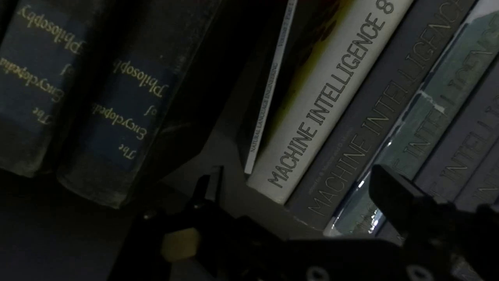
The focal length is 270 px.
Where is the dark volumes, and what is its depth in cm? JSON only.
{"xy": [132, 97], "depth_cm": 15.2}
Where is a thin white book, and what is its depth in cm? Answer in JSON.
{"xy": [269, 90], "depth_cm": 20.4}
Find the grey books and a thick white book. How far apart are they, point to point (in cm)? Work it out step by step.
Grey books: at (383, 109), depth ≈ 22.0 cm
Thick white book: at (325, 101), depth ≈ 22.5 cm
Offset across the image ≈ 4.7 cm
Depth offset = 22.5 - 22.0 = 0.5 cm
Straight-line distance = sqrt(offset across the image^2 + depth offset^2) = sqrt(4.7^2 + 0.5^2) = 4.7 cm
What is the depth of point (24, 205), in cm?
22.6
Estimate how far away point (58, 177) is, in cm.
15.6
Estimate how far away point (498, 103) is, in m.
0.22
